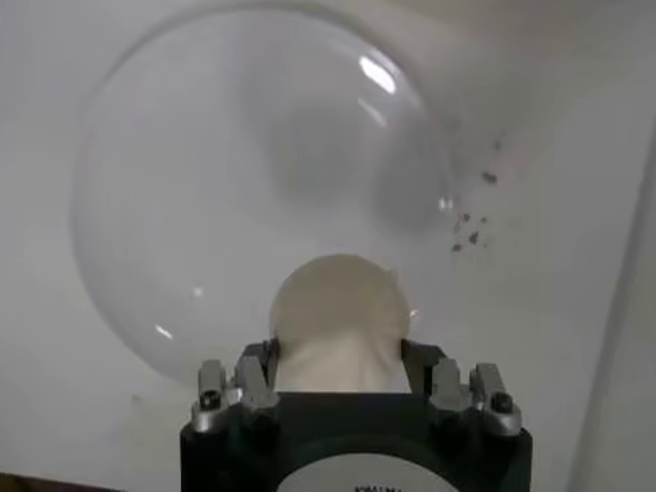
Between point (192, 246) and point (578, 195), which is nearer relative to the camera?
point (192, 246)

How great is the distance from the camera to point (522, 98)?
377 mm

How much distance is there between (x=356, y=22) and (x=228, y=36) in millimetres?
100

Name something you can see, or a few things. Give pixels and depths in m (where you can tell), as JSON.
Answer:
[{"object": "plate", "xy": [223, 173], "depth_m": 0.352}, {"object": "bun", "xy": [341, 323]}]

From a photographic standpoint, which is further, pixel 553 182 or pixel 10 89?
pixel 553 182

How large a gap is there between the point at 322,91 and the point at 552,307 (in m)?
0.274

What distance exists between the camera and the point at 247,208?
0.357m

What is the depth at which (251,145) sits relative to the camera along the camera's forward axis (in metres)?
0.352

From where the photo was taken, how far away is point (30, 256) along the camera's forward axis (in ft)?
1.125

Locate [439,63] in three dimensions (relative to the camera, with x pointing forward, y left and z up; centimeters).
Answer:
(36.7, -9.3, 15.2)

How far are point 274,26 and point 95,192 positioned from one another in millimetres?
186

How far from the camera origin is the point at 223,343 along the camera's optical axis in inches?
14.29

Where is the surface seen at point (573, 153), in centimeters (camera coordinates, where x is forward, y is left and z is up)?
(38.5, -21.4, 8.1)

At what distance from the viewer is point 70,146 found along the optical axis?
34.1 centimetres

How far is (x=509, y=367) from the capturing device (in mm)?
393

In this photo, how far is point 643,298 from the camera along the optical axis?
0.401m

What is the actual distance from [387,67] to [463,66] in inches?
2.81
